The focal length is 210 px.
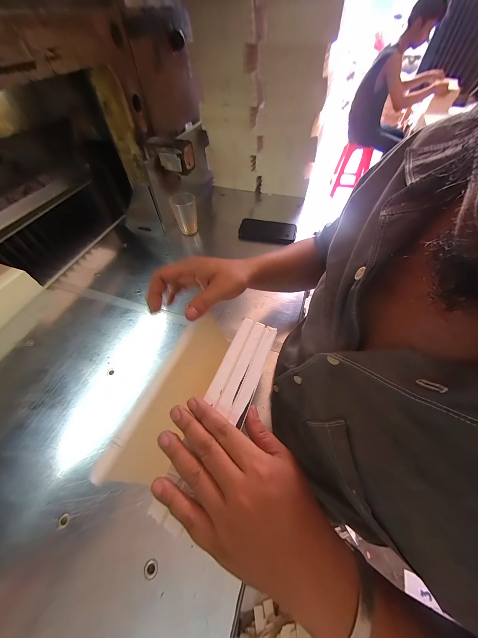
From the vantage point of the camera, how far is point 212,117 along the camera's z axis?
0.603 m

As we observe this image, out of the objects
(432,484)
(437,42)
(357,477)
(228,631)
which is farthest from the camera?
(437,42)

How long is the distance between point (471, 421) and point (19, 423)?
1.789ft

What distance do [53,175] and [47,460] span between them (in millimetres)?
565

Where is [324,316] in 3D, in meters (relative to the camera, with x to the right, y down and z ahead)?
(0.091, -0.002, 0.229)

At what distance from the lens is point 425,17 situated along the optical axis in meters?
1.108

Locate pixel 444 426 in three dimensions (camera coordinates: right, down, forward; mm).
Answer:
(117, 61, 122)

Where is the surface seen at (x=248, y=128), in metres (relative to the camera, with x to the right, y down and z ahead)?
(0.027, -0.568, 0.640)

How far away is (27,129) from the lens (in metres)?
0.383

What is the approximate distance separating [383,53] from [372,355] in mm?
2090

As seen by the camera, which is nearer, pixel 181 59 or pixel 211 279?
pixel 211 279

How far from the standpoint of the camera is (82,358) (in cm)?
41.4

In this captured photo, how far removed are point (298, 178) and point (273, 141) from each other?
4.96 inches

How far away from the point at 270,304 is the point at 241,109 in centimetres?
56.5

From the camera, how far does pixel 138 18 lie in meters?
0.439

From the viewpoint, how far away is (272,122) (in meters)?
0.591

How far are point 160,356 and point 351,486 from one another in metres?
0.351

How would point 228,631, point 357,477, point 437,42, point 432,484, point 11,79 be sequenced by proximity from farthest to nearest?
point 437,42
point 11,79
point 228,631
point 357,477
point 432,484

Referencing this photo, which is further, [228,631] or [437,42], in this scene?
[437,42]

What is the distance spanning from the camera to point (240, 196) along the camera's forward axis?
76.6 centimetres

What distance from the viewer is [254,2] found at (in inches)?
16.89

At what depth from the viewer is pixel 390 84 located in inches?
52.77

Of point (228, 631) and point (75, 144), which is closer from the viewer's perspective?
point (228, 631)
